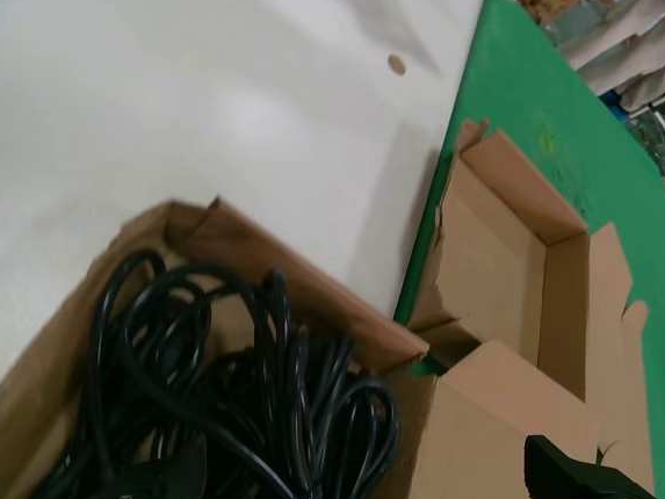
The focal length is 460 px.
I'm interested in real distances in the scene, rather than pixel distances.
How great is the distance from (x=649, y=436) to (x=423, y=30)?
0.581 meters

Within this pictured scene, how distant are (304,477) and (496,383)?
186 mm

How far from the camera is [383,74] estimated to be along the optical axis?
0.497 metres

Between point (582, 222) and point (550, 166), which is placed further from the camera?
point (550, 166)

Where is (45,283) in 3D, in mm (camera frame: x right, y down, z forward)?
(-156, 19, 244)

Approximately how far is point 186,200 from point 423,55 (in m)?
0.387

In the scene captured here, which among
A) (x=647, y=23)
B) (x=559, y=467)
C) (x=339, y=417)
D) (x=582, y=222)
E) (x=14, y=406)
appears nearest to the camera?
(x=559, y=467)

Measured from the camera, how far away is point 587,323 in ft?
1.506

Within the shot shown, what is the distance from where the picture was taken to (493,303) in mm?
459

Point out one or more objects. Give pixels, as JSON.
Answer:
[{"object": "cords", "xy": [225, 406]}]

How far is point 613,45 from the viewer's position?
2.235 m

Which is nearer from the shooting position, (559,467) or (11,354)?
(559,467)

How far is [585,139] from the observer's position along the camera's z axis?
771 mm

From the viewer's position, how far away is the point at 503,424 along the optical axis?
12.95 inches

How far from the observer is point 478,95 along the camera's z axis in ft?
1.981

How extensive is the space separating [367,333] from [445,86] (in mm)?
383

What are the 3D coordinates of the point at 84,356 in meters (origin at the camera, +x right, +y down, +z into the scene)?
(-0.126, 0.054, 0.228)

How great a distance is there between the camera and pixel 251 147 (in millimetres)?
357
